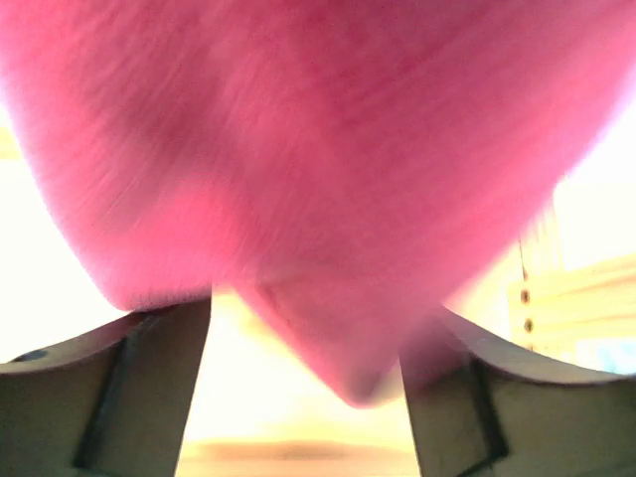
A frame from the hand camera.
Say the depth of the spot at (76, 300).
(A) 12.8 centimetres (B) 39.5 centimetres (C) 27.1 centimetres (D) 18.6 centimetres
(C)
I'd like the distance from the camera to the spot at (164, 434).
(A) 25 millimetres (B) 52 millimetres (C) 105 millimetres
(C)
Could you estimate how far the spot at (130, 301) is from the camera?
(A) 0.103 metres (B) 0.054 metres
(A)
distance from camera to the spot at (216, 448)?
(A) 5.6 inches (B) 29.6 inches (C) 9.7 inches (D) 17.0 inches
(C)
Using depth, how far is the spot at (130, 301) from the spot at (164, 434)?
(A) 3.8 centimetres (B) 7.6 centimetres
(A)
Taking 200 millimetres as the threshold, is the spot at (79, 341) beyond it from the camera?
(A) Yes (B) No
(B)
